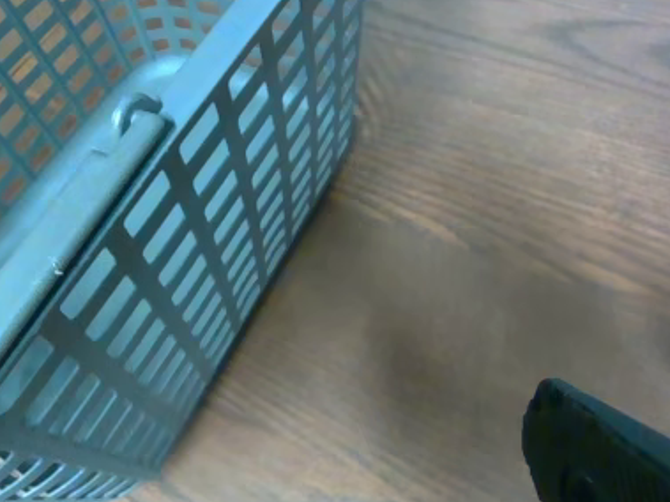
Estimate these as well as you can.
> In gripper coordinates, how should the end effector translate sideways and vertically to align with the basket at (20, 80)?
0.183m left, 0.037m down
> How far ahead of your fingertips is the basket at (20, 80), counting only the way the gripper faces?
0.382m
